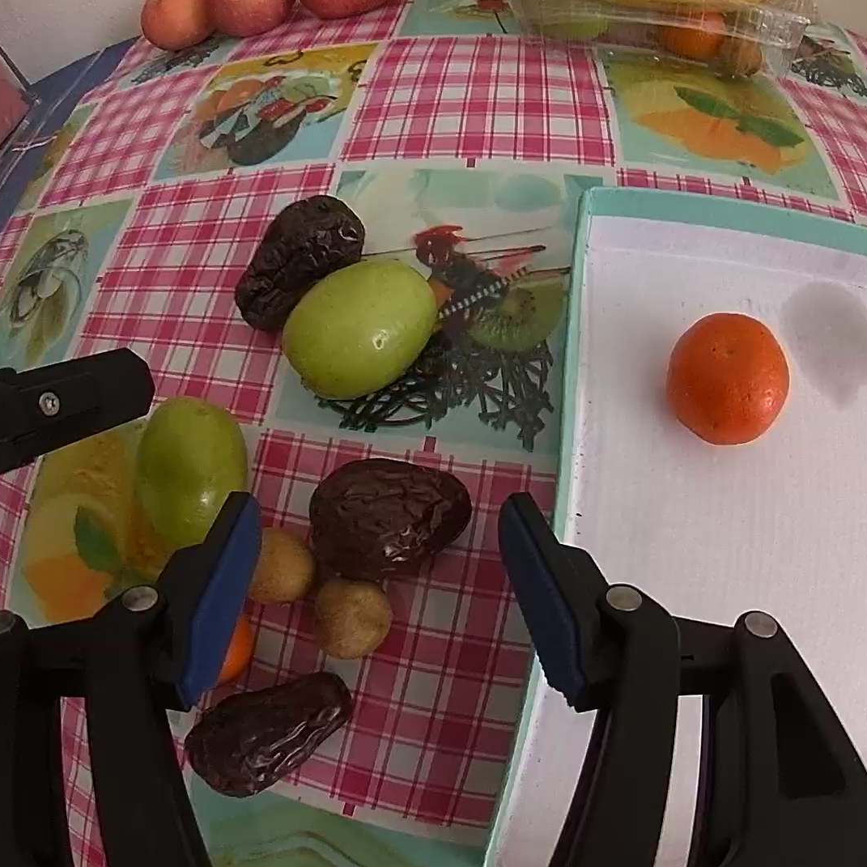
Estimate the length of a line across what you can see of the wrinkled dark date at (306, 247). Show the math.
Physical size ≈ 5.4 cm
Opposite edges: (239, 307), (350, 209)
Size in the image = √((350 - 239)² + (307 - 209)²) = 148 px
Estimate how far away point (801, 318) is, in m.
0.133
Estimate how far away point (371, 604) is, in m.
0.127
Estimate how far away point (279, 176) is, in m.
0.221
